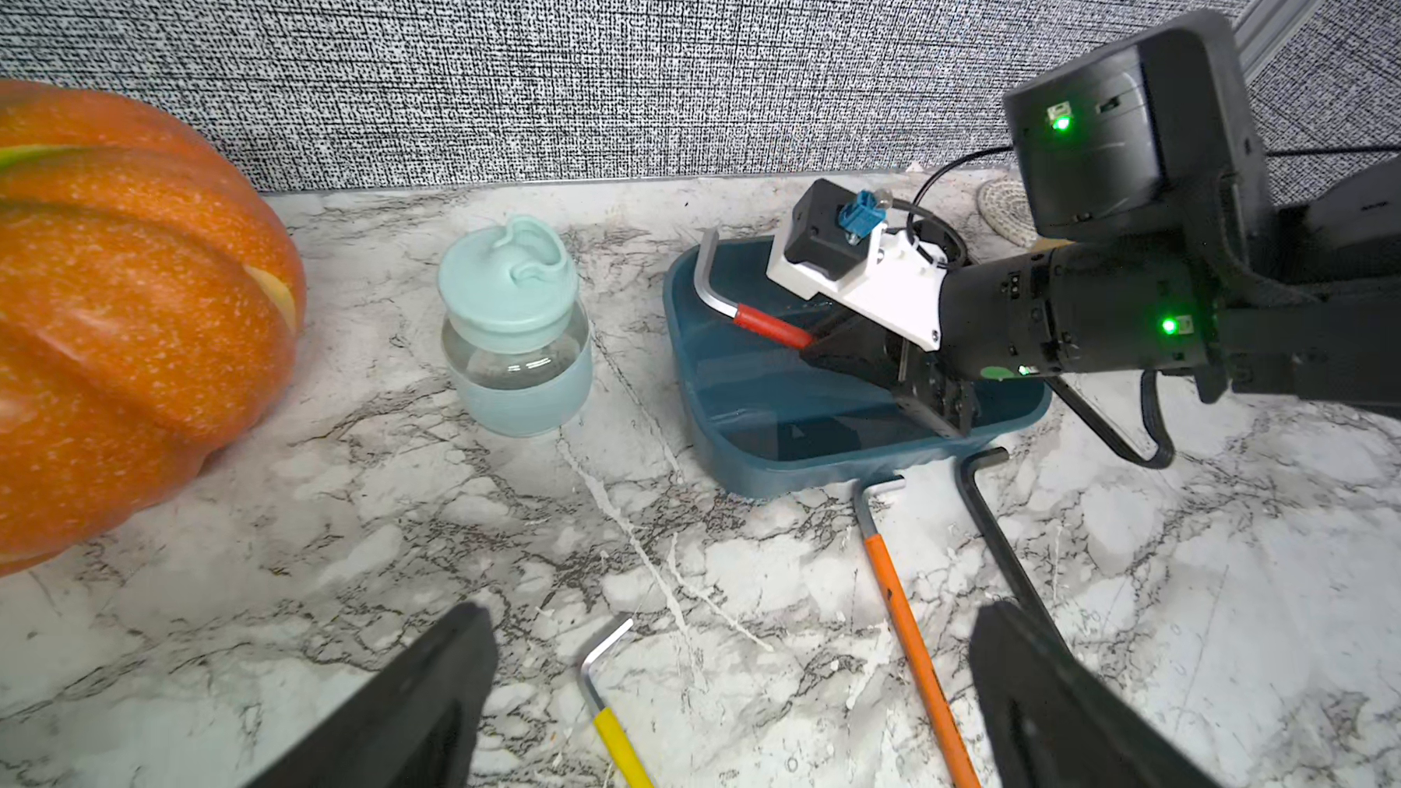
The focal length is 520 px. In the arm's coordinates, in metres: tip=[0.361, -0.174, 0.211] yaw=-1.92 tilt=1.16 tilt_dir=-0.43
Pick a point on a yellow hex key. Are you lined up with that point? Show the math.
Yellow hex key: at (622, 750)
Where the gripper would land if lowered straight down: (648, 725)
Gap right in the image: about -0.012 m
Gap up in the image: about -0.009 m
Image right, in the arm's axes = (cos(yaw), sin(yaw)) = (cos(-1.92), sin(-1.92)) = (-0.342, -0.940)
Image up, in the arm's axes = (-sin(yaw), cos(yaw)) = (0.940, -0.342)
Move = gap right * image right + gap up * image up = -0.012 * (-0.342, -0.940) + (-0.009) * (0.940, -0.342) = (-0.004, 0.014) m
New position = tip + move = (0.361, -0.174) + (-0.004, 0.014) = (0.357, -0.160) m
Distance to move = sqrt((-0.004)^2 + 0.014^2) = 0.015 m
Lined up (within 0.02 m)? 0.015 < 0.02, so yes
